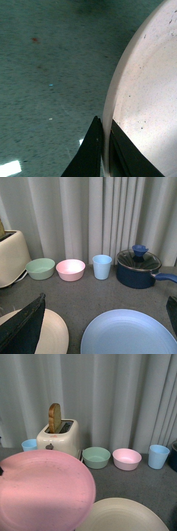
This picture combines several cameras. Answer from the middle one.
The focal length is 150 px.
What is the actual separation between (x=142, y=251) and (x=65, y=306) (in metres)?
0.32

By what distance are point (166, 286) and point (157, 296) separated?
3.03 inches

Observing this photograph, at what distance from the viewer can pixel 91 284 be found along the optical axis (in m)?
0.56

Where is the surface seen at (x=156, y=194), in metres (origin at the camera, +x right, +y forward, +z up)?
(0.253, 0.540, 0.264)

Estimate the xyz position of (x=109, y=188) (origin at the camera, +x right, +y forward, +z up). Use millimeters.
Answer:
(72, 514, 269)

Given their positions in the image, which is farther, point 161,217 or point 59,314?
point 161,217

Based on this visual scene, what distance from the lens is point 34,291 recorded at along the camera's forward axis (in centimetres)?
52.9

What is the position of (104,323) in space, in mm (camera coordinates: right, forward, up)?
(43, 393, -156)

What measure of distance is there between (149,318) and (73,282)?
301 mm

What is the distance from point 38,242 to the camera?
68.9 cm

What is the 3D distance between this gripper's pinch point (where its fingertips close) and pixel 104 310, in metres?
0.37

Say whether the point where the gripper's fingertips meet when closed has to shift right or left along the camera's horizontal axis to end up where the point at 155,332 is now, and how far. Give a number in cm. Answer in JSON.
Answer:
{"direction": "right", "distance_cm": 16.3}

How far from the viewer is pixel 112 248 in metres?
0.64

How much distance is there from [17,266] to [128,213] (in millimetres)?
473

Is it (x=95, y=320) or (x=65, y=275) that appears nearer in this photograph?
(x=95, y=320)

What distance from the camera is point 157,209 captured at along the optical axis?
555 mm

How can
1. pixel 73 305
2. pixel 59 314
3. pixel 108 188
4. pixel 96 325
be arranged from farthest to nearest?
pixel 108 188, pixel 73 305, pixel 59 314, pixel 96 325

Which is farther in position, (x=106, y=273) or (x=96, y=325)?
(x=106, y=273)

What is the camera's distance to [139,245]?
0.55m

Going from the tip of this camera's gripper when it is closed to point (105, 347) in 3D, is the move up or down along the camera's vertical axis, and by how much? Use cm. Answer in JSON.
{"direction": "down", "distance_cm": 17.0}

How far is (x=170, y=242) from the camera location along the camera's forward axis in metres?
0.63

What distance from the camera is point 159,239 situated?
63.3 centimetres

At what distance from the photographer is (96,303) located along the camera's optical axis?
0.47 metres

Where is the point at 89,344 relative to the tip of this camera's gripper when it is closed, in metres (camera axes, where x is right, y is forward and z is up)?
(-0.009, 0.241, -0.161)

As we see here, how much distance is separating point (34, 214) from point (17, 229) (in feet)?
0.34

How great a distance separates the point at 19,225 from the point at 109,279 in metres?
0.44

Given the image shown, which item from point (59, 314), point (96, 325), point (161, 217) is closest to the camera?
point (96, 325)
